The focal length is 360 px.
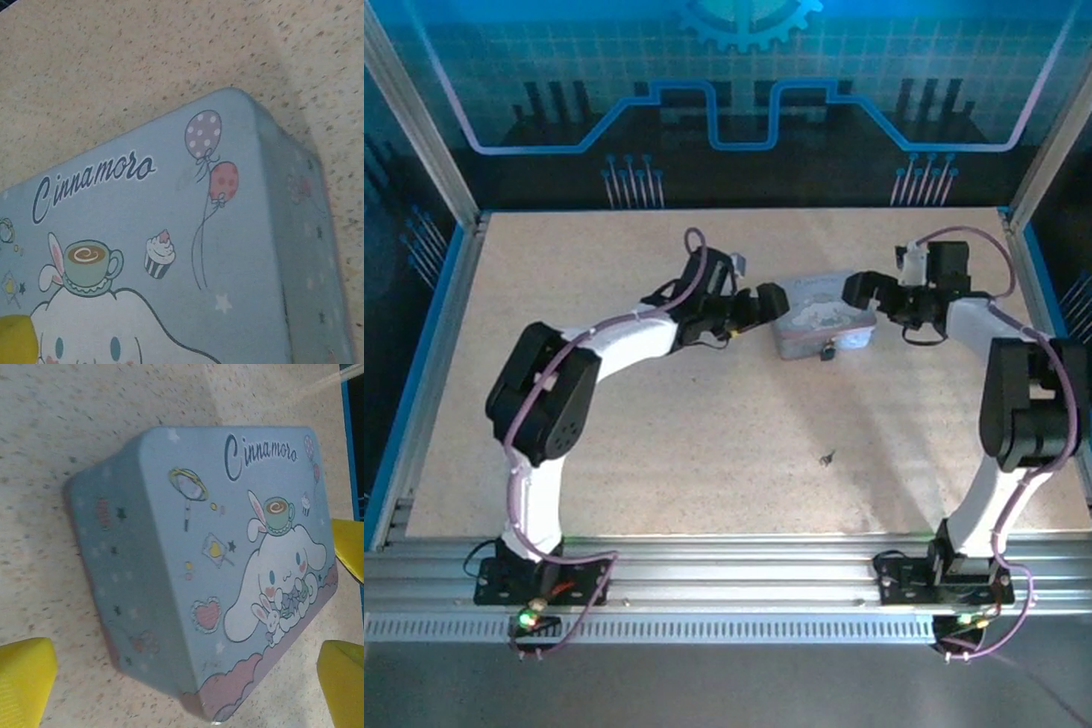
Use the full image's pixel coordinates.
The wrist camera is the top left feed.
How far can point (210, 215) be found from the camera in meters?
0.113

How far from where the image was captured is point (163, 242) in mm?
124

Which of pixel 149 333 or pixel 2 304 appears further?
pixel 2 304

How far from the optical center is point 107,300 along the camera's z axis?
0.136 m

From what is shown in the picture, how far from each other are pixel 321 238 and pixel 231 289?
5.6 centimetres

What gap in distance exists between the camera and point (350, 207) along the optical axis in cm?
15.8

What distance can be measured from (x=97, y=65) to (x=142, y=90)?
6.9cm

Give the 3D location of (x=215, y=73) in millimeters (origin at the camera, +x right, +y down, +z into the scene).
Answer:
(22, -68, 227)

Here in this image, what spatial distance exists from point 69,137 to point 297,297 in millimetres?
263

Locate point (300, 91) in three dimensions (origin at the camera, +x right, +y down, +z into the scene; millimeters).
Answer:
(62, -48, 187)

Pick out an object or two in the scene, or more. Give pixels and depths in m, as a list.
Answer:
- tin [188,296]: 0.113 m

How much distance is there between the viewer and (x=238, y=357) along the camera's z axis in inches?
3.85

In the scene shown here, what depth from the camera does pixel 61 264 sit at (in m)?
0.159

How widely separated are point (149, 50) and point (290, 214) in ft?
0.663

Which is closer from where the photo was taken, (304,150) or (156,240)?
(156,240)

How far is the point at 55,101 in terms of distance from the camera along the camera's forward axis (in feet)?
1.136

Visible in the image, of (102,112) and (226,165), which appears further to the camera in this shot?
(102,112)

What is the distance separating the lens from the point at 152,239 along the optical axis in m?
0.127
